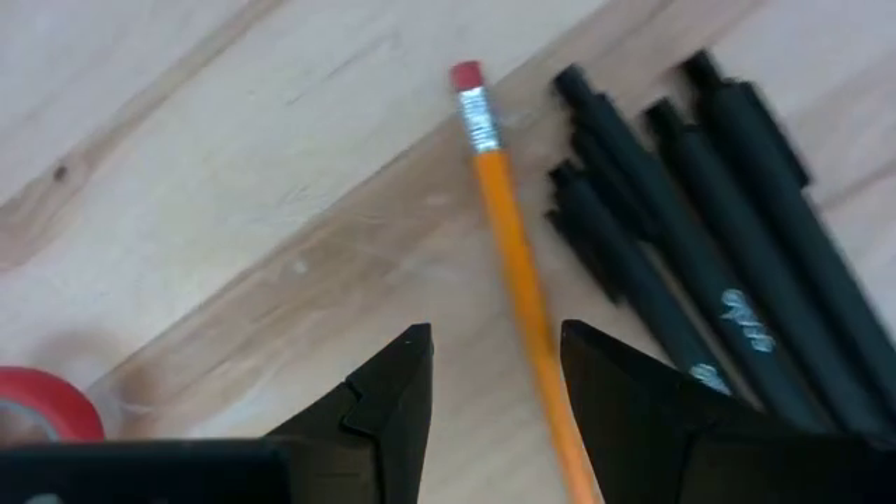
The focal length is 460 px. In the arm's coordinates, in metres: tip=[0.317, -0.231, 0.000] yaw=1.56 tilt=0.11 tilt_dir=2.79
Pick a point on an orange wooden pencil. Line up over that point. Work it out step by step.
Orange wooden pencil: at (518, 266)
Going straight down, the gripper lands at: (490, 327)
Gap right in the image ≈ 0.006 m
Gap up in the image ≈ 0.017 m
Image right, in the arm's axes = (cos(yaw), sin(yaw)) = (cos(1.56), sin(1.56)) = (0.011, 1.000)
Image up, in the arm's axes = (-sin(yaw), cos(yaw)) = (-1.000, 0.011)
Move = gap right * image right + gap up * image up = 0.006 * (0.011, 1.000) + 0.017 * (-1.000, 0.011) = (-0.017, 0.006) m
New position = tip + move = (0.317, -0.231) + (-0.017, 0.006) = (0.300, -0.225) m
Distance to move = sqrt((-0.017)^2 + 0.006^2) = 0.018 m
Lined up before moving (within 0.02 m)? 0.018 < 0.02, so yes
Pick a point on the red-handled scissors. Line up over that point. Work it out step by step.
Red-handled scissors: at (51, 406)
Going straight down, the gripper lands at: (490, 327)
Gap right in the image ≈ -0.104 m
Gap up in the image ≈ -0.013 m
Image right, in the arm's axes = (cos(yaw), sin(yaw)) = (cos(1.56), sin(1.56)) = (0.011, 1.000)
Image up, in the arm's axes = (-sin(yaw), cos(yaw)) = (-1.000, 0.011)
Move = gap right * image right + gap up * image up = -0.104 * (0.011, 1.000) + (-0.013) * (-1.000, 0.011) = (0.012, -0.104) m
New position = tip + move = (0.317, -0.231) + (0.012, -0.104) = (0.329, -0.335) m
Distance to move = sqrt(0.012^2 + (-0.104)^2) = 0.105 m
Lined up before moving (within 0.02 m)? 0.105 >= 0.02, so no
